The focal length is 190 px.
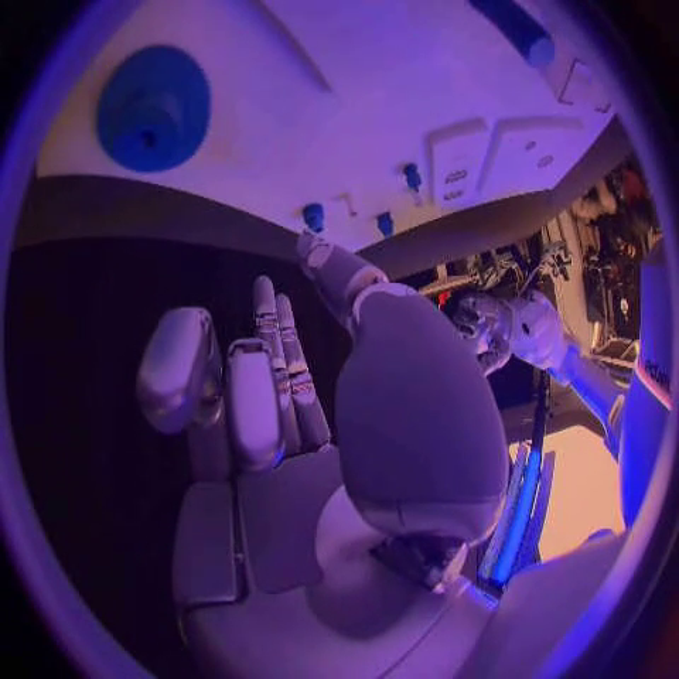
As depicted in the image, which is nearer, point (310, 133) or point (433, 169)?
point (310, 133)

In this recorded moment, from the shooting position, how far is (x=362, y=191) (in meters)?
0.170

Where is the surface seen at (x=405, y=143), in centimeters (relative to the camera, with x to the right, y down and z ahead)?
(5.6, -12.3, 11.3)

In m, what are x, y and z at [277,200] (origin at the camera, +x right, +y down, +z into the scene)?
(-0.051, -0.101, 0.151)

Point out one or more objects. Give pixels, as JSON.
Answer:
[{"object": "disc", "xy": [153, 106]}]

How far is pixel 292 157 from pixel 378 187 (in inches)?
3.72

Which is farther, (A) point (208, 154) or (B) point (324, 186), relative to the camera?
(B) point (324, 186)

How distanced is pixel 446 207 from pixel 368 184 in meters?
0.135

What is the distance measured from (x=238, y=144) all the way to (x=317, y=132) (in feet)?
0.169

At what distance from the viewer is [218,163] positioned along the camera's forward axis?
0.092 metres

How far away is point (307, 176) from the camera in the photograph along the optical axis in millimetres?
134

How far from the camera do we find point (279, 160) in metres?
0.111

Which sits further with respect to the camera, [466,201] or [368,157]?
[466,201]

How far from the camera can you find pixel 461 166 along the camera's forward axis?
130 millimetres

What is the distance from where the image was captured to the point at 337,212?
7.76 inches

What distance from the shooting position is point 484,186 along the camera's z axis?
0.160 metres

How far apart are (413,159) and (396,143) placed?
0.094ft

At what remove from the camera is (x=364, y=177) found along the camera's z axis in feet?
0.490
